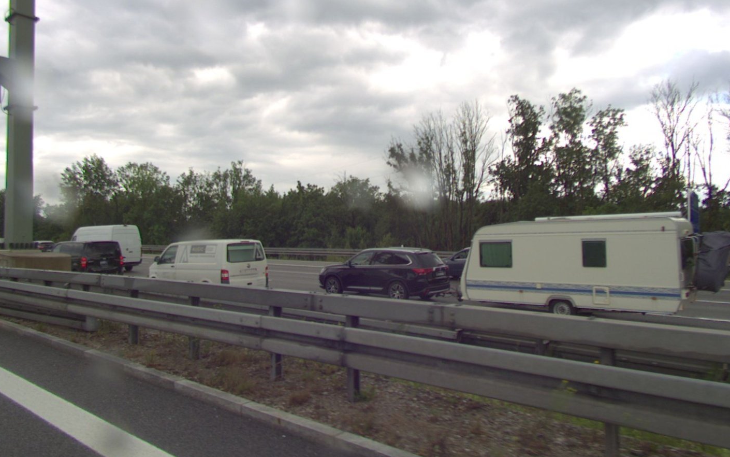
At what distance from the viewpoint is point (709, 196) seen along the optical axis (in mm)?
57124

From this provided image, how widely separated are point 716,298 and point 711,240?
44.2 inches

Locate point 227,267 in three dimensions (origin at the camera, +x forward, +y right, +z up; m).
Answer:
(14.60, -3.96, -1.08)

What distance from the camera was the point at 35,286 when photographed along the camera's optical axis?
7517 mm

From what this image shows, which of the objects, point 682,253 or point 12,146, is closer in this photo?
point 682,253

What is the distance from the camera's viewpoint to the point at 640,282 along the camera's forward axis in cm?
1160

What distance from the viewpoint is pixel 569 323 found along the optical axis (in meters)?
12.7

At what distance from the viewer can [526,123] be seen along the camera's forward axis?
63.6 meters

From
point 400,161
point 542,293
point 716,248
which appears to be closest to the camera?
point 716,248

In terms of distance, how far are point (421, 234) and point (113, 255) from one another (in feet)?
185

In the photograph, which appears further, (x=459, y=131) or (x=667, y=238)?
(x=459, y=131)

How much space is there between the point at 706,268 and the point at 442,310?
6409 mm

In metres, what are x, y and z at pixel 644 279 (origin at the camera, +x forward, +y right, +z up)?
(11.56, 6.02, -1.06)

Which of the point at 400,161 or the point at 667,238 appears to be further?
the point at 400,161

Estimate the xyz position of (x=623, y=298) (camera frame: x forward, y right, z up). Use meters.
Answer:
(11.81, 5.69, -1.49)

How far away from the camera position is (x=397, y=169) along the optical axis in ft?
210

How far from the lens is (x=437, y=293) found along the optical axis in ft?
48.9

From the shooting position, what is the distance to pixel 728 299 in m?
10.7

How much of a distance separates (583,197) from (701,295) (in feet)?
159

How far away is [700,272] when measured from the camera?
431 inches

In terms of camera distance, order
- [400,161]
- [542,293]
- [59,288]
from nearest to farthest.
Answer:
[59,288] → [542,293] → [400,161]

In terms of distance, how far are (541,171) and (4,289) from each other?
216ft

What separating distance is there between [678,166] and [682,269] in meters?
51.9
